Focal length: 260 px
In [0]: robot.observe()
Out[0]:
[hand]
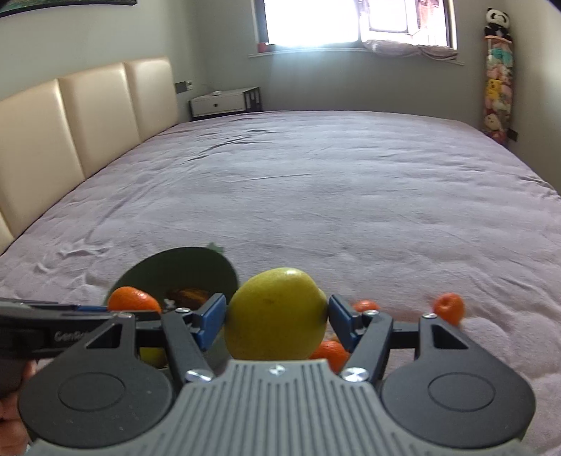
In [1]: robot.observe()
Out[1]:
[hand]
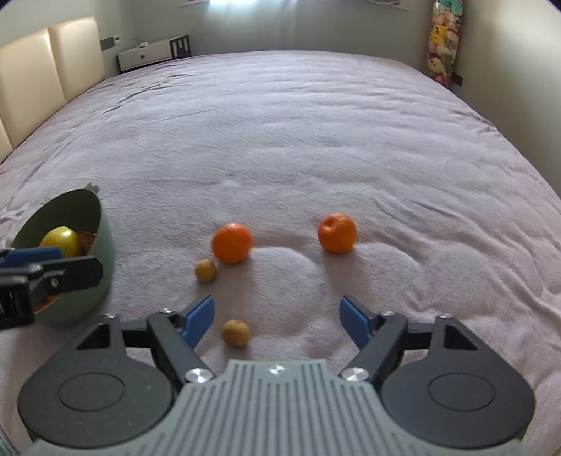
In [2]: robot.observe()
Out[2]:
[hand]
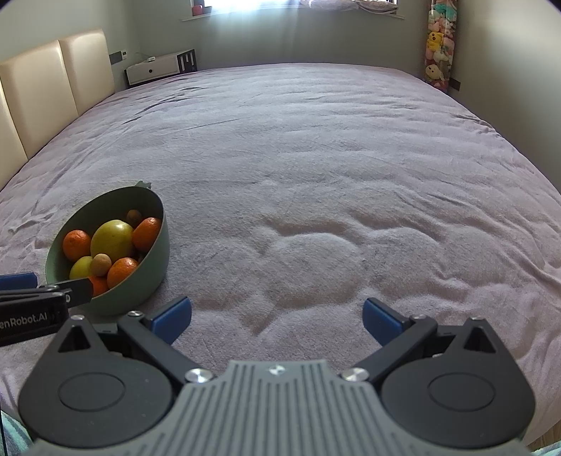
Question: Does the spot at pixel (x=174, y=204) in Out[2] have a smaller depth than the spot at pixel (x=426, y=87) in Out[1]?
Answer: yes

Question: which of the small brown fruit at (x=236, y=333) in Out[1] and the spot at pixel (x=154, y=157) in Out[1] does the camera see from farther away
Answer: the spot at pixel (x=154, y=157) in Out[1]

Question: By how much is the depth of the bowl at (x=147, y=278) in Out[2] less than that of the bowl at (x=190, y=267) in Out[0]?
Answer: 9.5 cm

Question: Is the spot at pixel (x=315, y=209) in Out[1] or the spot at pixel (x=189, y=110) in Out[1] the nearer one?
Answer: the spot at pixel (x=315, y=209) in Out[1]

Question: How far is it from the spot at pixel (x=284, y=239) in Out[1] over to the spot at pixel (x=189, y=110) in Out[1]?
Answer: ~51.0 cm

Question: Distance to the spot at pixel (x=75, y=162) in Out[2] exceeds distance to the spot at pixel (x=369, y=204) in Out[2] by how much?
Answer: ~23.9 cm

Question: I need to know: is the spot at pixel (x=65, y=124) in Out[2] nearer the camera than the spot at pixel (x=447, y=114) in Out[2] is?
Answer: no

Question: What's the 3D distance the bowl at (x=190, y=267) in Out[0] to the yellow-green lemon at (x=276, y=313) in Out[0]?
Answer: ~27.2 cm

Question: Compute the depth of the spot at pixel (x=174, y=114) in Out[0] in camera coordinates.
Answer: ~157.8 cm

